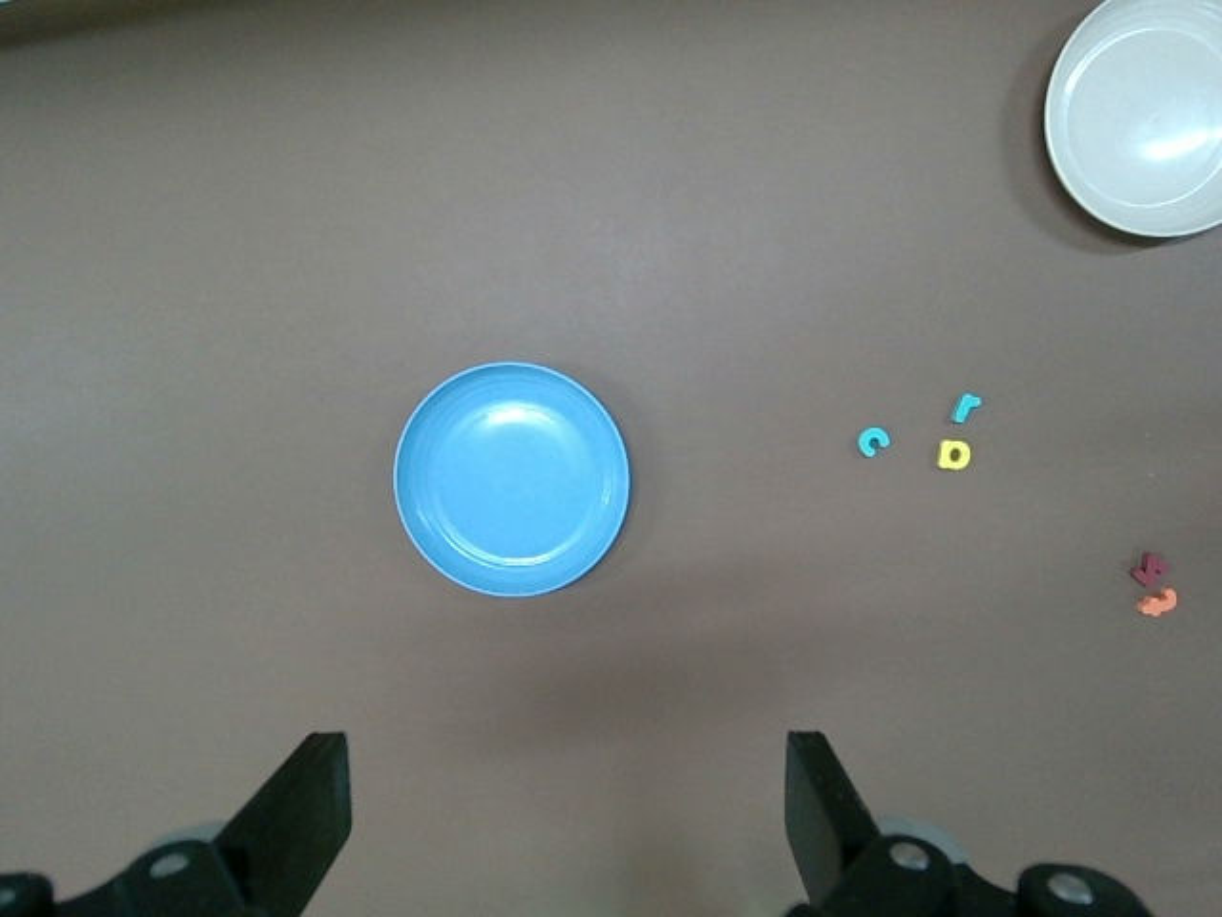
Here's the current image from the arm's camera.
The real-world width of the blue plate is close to 8 inches.
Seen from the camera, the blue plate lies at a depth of 25 inches.
